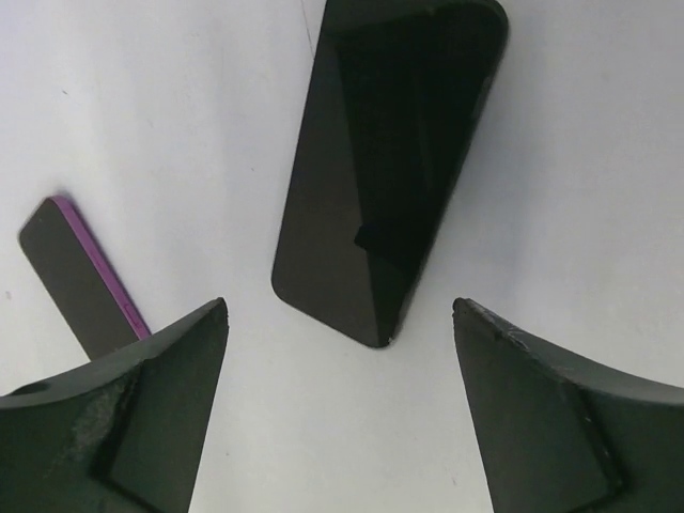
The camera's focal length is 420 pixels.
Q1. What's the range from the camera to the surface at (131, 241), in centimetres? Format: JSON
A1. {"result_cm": 26.0}

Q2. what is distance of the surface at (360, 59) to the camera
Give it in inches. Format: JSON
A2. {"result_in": 6.3}

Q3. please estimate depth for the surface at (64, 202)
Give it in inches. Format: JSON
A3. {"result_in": 10.6}

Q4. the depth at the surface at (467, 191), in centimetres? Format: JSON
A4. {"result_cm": 16.4}

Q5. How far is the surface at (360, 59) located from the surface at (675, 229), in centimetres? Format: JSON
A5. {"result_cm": 12.7}

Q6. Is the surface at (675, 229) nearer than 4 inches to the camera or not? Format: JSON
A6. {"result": false}

